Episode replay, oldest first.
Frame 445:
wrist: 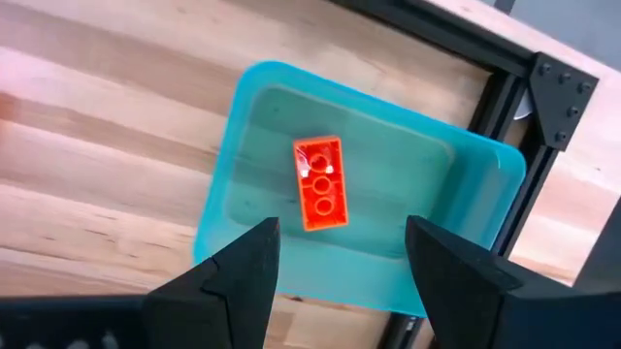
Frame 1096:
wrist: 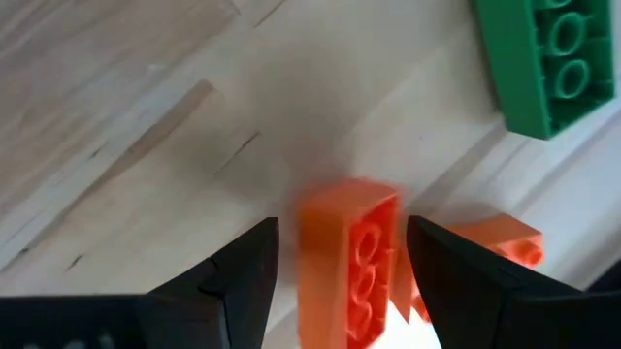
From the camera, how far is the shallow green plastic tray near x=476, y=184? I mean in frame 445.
Roughly 238 millimeters from the viewpoint.
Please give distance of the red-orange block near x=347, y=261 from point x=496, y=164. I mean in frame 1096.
Close to 89 millimeters.
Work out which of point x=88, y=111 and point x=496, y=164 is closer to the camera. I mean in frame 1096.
That would be point x=88, y=111.
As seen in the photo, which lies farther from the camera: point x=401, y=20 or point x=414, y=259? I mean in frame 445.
Point x=401, y=20, by depth.
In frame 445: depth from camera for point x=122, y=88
It's about 208 millimeters away.
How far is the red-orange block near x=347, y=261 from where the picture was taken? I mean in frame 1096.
Close to 100 millimeters.
